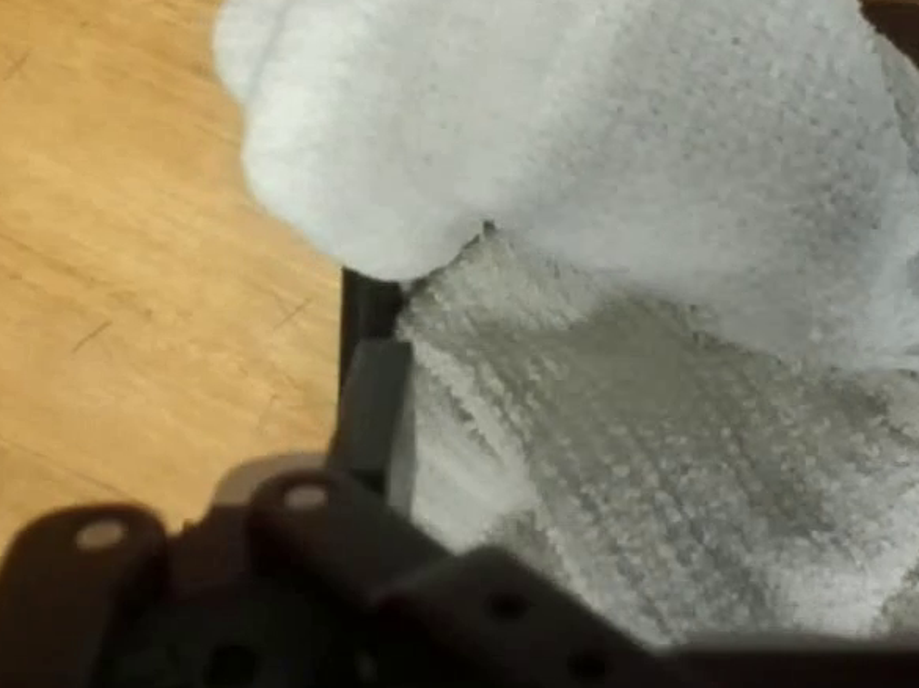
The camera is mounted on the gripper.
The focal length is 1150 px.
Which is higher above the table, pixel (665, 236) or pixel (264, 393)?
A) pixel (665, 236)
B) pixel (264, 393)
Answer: A
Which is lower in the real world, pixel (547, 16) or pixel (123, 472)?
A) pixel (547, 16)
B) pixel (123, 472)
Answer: B
